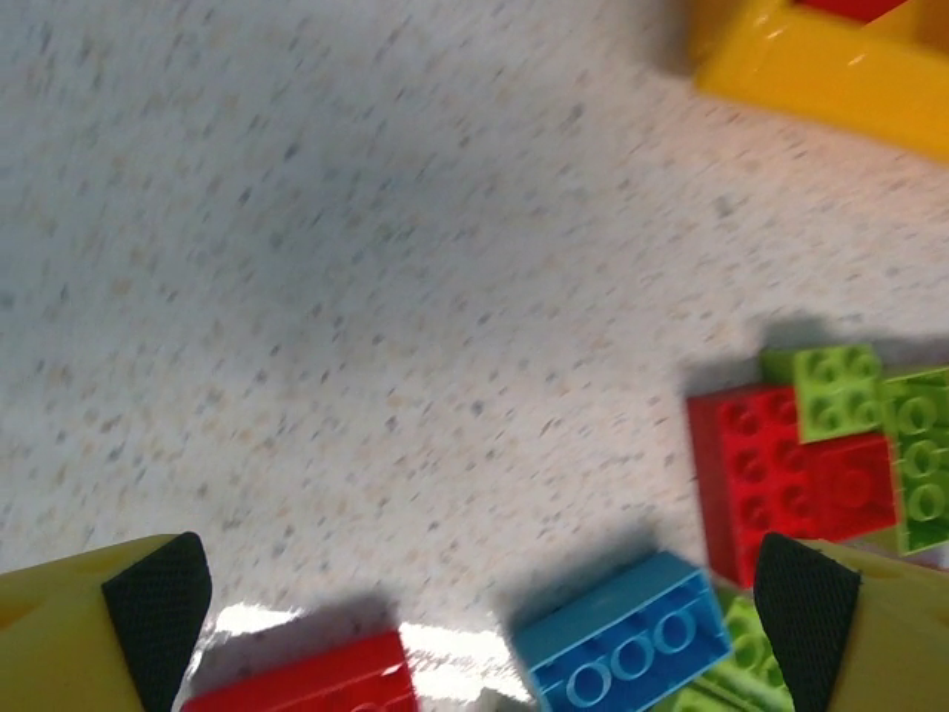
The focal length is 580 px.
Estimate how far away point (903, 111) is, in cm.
18.2
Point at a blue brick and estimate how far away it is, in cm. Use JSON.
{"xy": [644, 634], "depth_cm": 18.0}
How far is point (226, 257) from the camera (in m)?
0.168
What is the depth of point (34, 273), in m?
0.156
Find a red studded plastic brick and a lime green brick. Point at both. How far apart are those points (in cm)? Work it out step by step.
Red studded plastic brick: pixel (746, 451), depth ≈ 18.9 cm
Lime green brick: pixel (835, 378), depth ≈ 19.5 cm
Gap in the image plane ≈ 4.1 cm
Depth gap = 19.5 - 18.9 = 0.6 cm
Total distance = sqrt(gap in the image plane^2 + depth gap^2) = sqrt(4.1^2 + 0.6^2) = 4.1 cm
